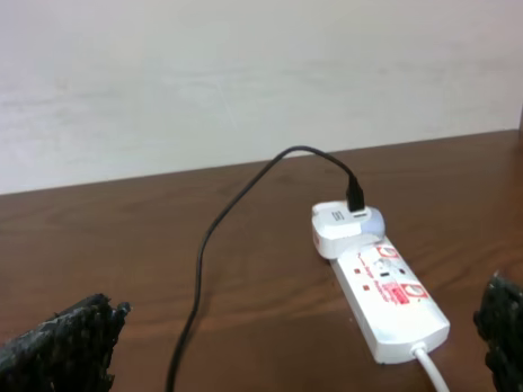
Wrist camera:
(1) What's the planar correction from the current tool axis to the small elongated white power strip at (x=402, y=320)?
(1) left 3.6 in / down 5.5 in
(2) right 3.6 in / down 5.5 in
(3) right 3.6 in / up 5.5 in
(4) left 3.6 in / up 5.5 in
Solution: (2)
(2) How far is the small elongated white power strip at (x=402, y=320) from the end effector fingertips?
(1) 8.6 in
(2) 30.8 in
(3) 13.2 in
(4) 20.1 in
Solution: (1)
